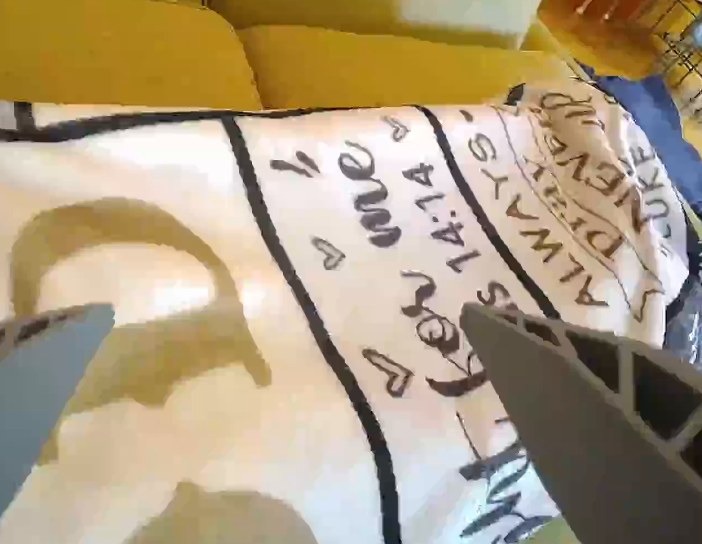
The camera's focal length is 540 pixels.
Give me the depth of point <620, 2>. I'd say 3.265 m.
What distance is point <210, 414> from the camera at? It's about 0.253 m away.
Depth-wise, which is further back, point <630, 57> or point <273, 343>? Farther: point <630, 57>
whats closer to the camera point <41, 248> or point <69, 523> Should be point <69, 523>.
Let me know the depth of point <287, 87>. I'd estimate 0.533 m.
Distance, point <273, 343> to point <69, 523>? They're about 0.129 m apart.
